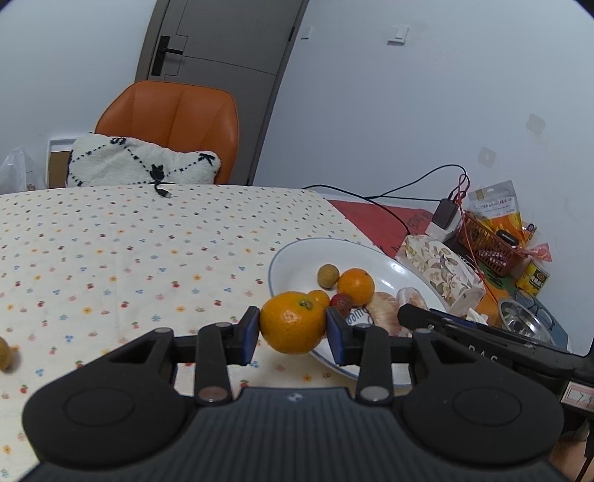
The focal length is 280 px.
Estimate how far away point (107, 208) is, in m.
0.314
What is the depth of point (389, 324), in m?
0.257
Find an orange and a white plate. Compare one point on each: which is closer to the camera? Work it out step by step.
Orange: at (291, 320), depth ≈ 13.3 cm
White plate: at (293, 268), depth ≈ 28.7 cm
Compare the depths: 13.3 < 28.7
Closer to the camera: orange
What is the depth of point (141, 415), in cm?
4.6
